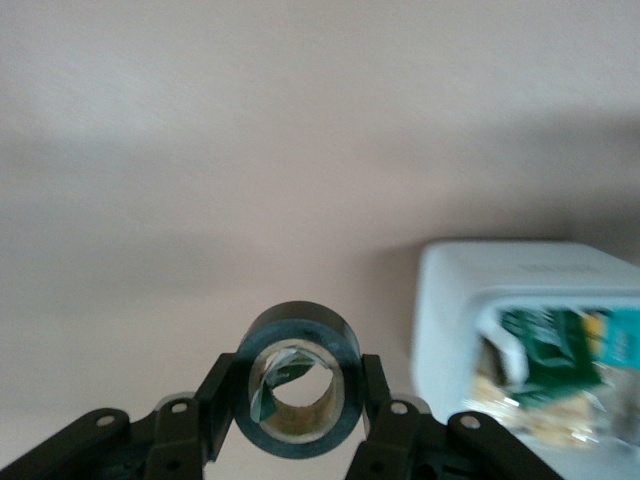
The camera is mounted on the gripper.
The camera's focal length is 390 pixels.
Operator: Is the black tape roll seen at (295, 391) less than 72 cm away from where the picture was taken? (Y/N)
Robot: Y
Operator: Is the spot at pixel (403, 179) less than 19 cm away from where the picture was taken? (Y/N)
Robot: N
Operator: Is the spot at pixel (203, 17) less than 60 cm away from where the picture was taken? (Y/N)
Robot: Y
Operator: Is the spot at pixel (523, 193) less than 70 cm away from where the picture was taken? (Y/N)
Robot: Y
